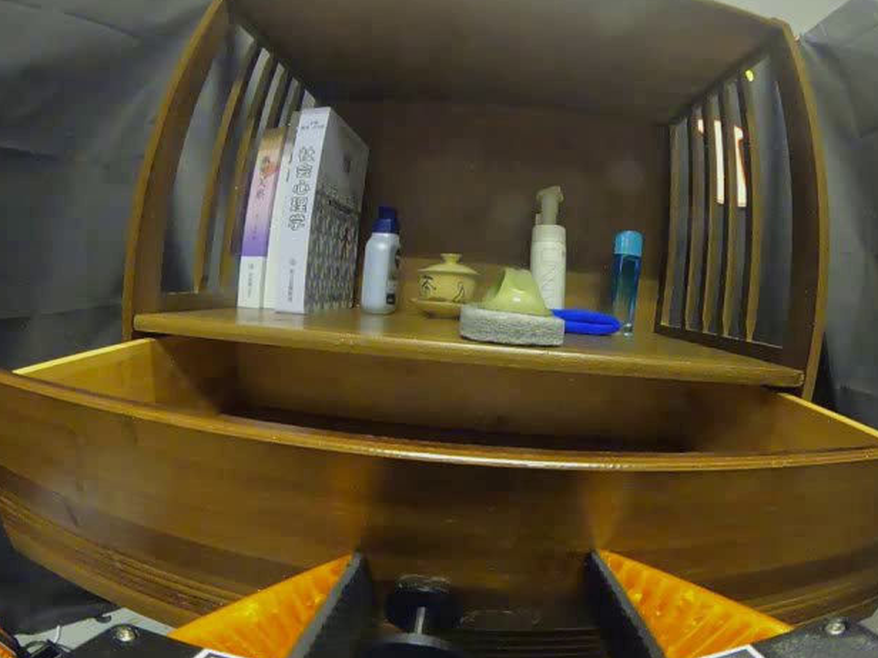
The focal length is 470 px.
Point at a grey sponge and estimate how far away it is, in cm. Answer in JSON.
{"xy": [498, 326], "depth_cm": 31.6}
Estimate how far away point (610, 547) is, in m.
0.14
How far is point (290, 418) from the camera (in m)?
0.43
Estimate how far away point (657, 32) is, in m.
0.34
